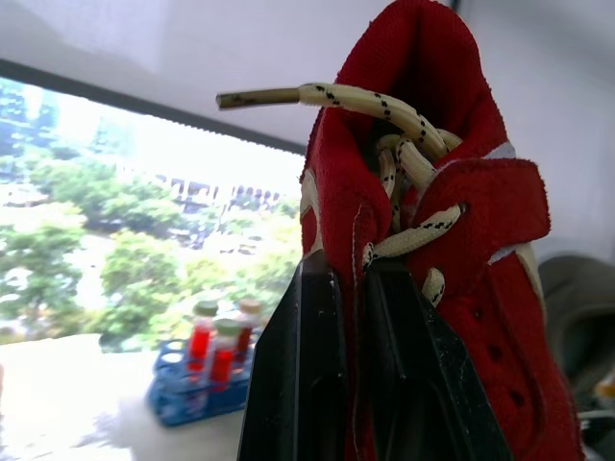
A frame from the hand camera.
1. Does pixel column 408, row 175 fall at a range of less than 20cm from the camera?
Yep
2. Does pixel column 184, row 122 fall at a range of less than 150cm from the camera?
Yep
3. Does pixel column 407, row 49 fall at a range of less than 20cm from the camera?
Yep
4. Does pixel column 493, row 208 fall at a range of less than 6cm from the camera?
Nope
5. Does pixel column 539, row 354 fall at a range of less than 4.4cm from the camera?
Nope
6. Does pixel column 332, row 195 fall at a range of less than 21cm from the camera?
Yep
